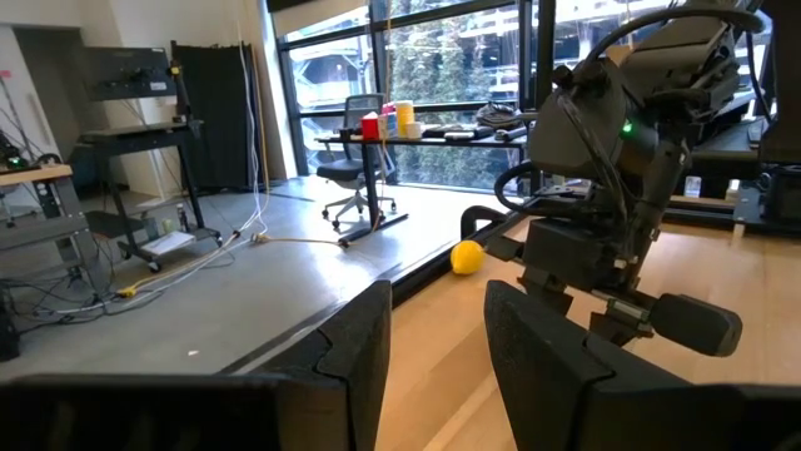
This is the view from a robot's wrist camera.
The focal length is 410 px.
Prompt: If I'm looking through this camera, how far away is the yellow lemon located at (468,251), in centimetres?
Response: 52.5 centimetres

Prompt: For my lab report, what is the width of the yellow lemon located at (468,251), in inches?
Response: 1.7 inches

